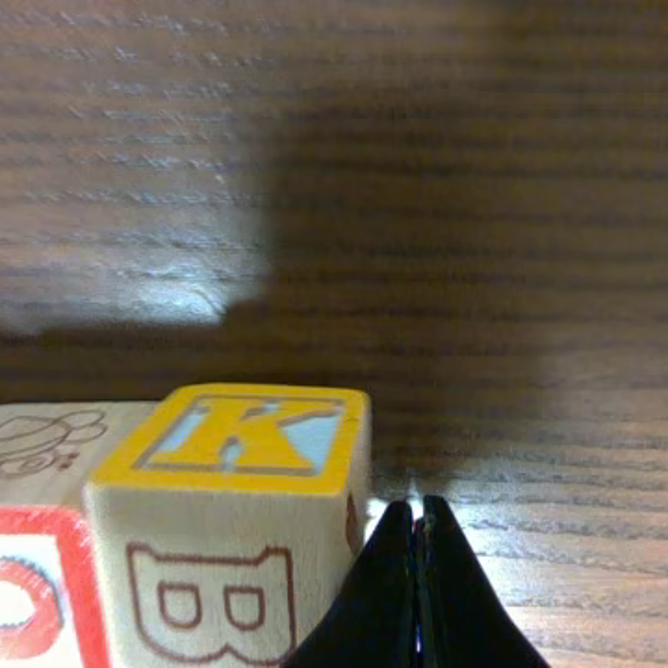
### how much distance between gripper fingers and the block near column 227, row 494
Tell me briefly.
About 3.4 cm from the block near column 227, row 494.

